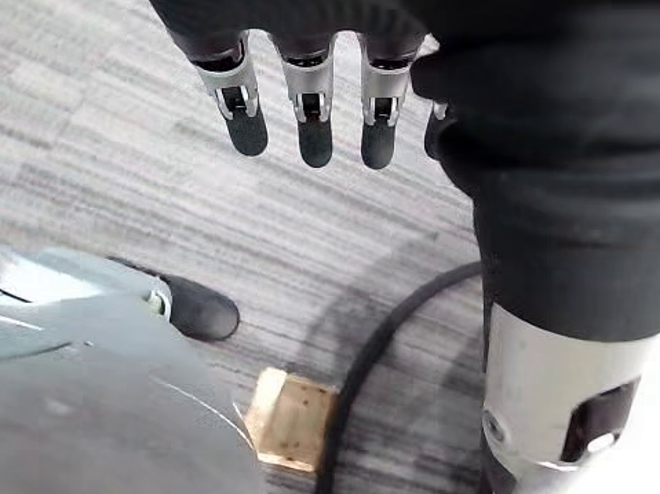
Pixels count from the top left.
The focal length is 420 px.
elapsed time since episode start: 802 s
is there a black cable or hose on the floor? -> Yes, there is
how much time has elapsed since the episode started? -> 802 s have elapsed since the episode started.
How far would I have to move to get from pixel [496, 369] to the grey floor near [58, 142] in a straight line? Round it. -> Approximately 63 cm.
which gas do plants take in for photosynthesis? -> Carbon dioxide
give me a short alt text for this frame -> Robot hand above a grey streaked floor
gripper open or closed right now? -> The hand looks open, with its fingers extended.
